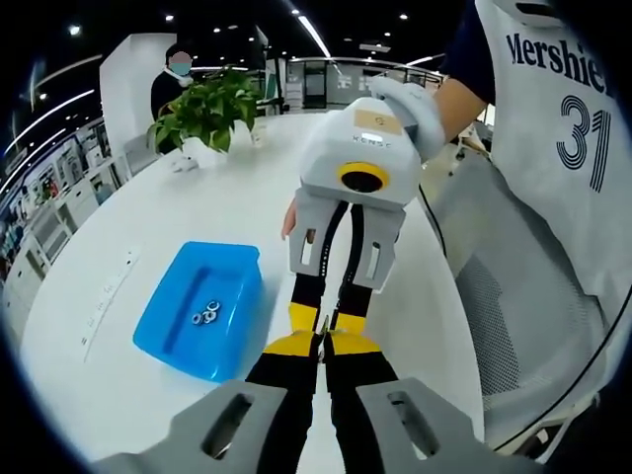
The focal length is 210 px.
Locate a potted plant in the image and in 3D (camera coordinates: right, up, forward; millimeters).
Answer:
(212,109), at (-283, 346, 425)

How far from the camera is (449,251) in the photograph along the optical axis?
0.336m

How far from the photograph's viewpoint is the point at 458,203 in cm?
33.2

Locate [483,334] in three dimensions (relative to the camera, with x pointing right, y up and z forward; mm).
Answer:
(235, -137, 203)

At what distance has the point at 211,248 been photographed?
25.8cm

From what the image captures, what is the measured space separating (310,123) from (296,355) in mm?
1287

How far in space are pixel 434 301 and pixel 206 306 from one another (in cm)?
30.5

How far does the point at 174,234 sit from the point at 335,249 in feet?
1.074

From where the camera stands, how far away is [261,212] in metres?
0.402

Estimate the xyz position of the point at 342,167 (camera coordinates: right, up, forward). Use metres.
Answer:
(0.012, 0.037, 0.103)

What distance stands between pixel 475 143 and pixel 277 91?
7.017ft

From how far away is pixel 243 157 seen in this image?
2.229 feet

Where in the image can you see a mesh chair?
(514, 326)

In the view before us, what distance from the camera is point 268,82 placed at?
1.351m

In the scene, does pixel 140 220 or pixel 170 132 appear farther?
pixel 170 132

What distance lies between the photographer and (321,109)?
5426 millimetres

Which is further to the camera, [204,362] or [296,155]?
[296,155]

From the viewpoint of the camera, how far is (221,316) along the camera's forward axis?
0.228m

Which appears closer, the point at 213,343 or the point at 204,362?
the point at 204,362
